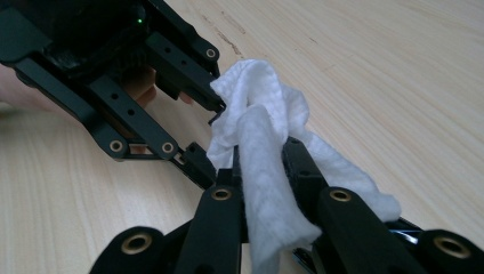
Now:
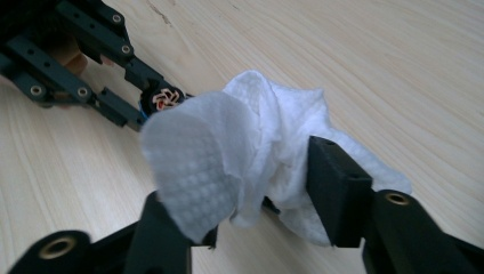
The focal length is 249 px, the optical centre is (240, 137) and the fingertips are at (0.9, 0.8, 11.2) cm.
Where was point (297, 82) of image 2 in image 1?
[396, 137]
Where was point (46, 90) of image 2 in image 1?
[126, 145]
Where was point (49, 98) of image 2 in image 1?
[127, 154]
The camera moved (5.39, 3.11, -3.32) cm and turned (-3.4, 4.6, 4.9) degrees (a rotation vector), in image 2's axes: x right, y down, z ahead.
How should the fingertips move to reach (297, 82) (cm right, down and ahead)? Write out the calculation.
Same point in image 1: (396, 137)
Lens distortion: small
Corrected for the turn = (396, 137) rotated by (3.4, -4.6, -4.9) degrees = (369, 111)
Shift in x = 369 − 297 = 72 px
Pixels from centre = 369 − 240 = 129 px
Depth = (focal length × move right − pixels from centre × move ahead) ÷ shift = (249 × 5.39 − 129 × (-3.32)) ÷ 72 = (1342.11 − (-428.28)) ÷ 72 = 1770.39 ÷ 72 = 24.6 cm
Right of the camera = (x − centre x) × depth ÷ focal length = (297 − 240) × 24.6 ÷ 249 = 5.6 cm
Down from the camera = (y − centre y) × depth ÷ focal length = (82 − 137) × 24.6 ÷ 249 = -5.4 cm
From the fingertips = (right, down, depth) − fingertips = (5.6, -5.4, 24.6) − (0.9, 0.8, 11.2) = (4.7, -6.2, 13.4) cm
Between the fingers? no
